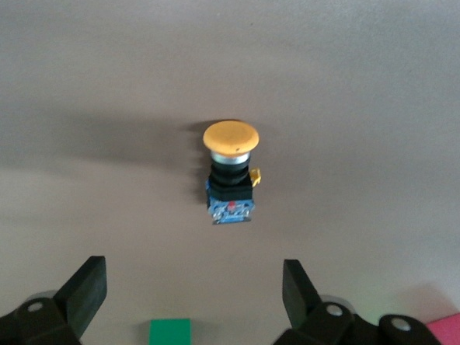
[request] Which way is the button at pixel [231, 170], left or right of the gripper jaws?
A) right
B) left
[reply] A)
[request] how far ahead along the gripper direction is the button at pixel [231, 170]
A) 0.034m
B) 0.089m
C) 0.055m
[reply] C)
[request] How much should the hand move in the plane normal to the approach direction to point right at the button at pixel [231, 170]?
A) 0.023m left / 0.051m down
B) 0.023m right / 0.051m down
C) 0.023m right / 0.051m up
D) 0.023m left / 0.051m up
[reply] C)
